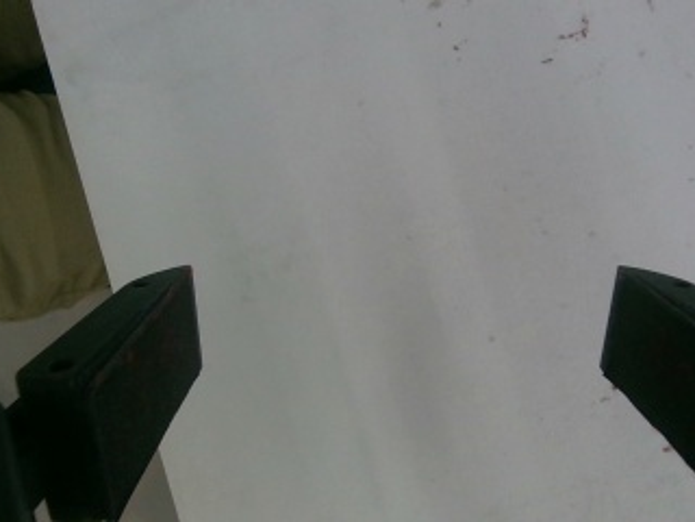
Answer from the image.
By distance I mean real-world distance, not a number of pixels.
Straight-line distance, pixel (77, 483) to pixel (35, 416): 0.4 inches.
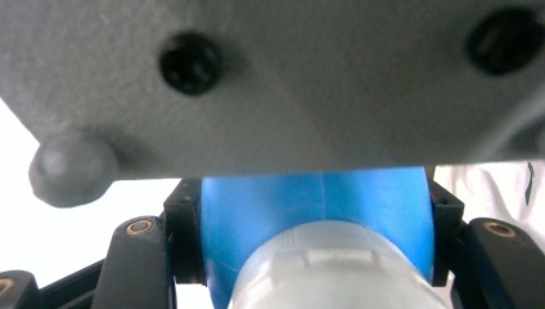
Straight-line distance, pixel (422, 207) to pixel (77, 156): 3.0 inches.
